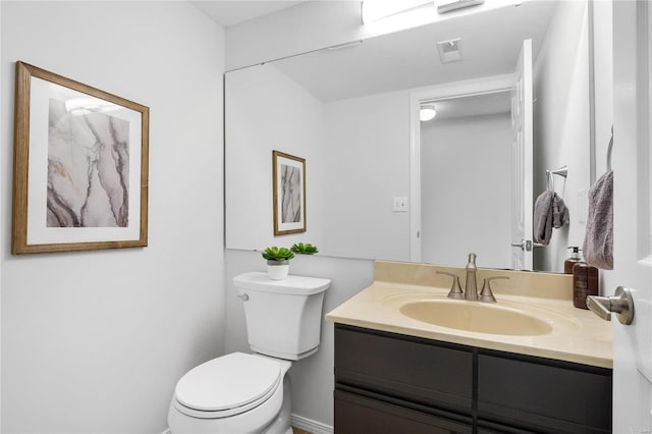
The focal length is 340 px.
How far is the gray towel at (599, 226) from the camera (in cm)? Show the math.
Opposite edges: (608, 170), (607, 270)
True size ≈ 21.9 cm
Size in the image = √((608 − 607)² + (270 − 170)²) = 100 px
Depth = focal length × true size ÷ size in the image = 340 × 21.9 ÷ 100 = 74.5 cm
